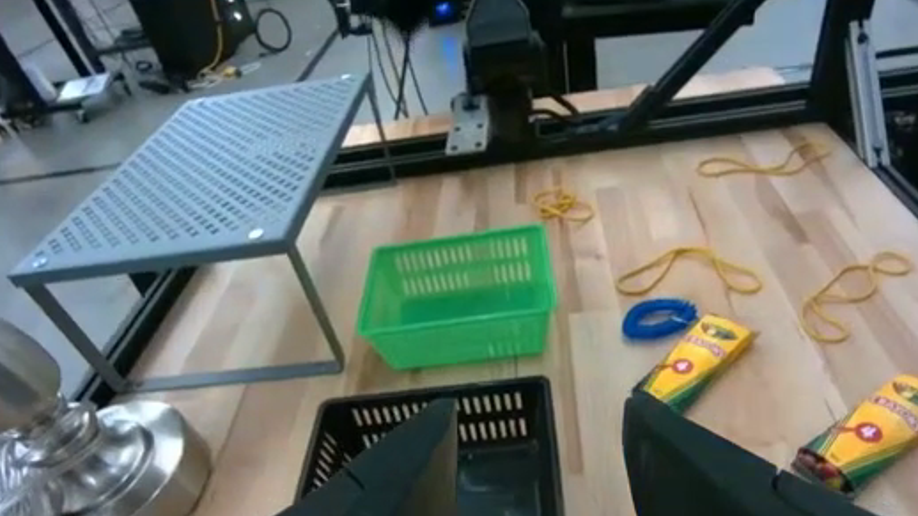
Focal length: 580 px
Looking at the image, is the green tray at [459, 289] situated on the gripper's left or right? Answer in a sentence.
Aligning the TCP with the green tray at [459, 289] requires a shift to the left.
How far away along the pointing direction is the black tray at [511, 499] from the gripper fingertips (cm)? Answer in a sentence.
The forward offset of the black tray at [511, 499] from the gripper's fingertips along the gripper's pointing direction is 21.0 cm.
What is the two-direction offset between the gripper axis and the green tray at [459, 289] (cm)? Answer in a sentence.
The alignment correction needed for the green tray at [459, 289] in the end effector's frame is 4.0 cm to the left and 9.8 cm down.
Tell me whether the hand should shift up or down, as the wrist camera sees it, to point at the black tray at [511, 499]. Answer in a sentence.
Aiming the end effector at the black tray at [511, 499] requires, in the camera image, a move down.
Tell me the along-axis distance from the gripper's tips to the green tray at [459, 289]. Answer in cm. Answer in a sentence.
Ignoring sideways offset, the green tray at [459, 289] is ahead of the fingertips along the gripper's pointing direction by 40.4 cm.
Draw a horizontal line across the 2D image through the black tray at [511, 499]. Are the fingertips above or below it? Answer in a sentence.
In the 2D image, the fingertips are above the black tray at [511, 499].
